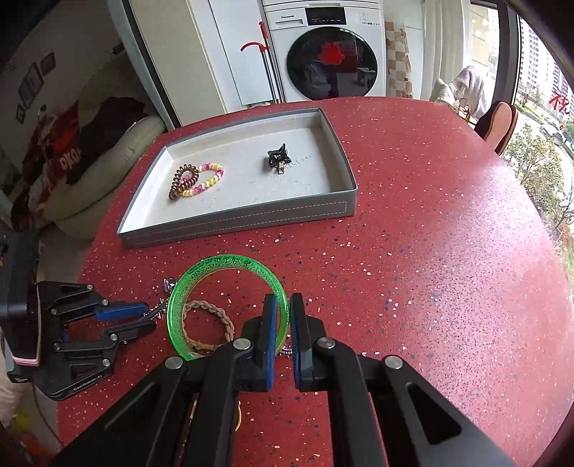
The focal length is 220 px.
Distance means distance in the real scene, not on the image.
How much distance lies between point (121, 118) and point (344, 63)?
4.140 feet

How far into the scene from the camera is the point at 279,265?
0.665 ft

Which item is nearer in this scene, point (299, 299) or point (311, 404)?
point (299, 299)

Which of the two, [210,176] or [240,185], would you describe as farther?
[210,176]

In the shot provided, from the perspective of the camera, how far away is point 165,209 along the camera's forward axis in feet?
0.924

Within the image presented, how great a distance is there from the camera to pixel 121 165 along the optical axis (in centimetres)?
71.9

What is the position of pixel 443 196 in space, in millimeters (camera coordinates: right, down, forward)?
(196, -59, 209)

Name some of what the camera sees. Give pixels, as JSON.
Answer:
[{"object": "green bangle", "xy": [201, 273]}, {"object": "washing machine", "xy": [323, 50]}]

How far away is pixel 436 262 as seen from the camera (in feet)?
0.561

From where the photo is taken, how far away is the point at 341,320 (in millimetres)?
164

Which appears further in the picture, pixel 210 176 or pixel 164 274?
pixel 210 176

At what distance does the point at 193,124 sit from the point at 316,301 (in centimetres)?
51.3

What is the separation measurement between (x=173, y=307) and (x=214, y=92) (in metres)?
1.020

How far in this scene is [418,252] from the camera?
181 mm

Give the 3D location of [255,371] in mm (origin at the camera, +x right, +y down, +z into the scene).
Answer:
(-9, 44, 68)

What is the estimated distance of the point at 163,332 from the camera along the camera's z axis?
18.4cm

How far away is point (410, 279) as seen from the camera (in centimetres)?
16.9

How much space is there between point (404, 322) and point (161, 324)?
225 mm
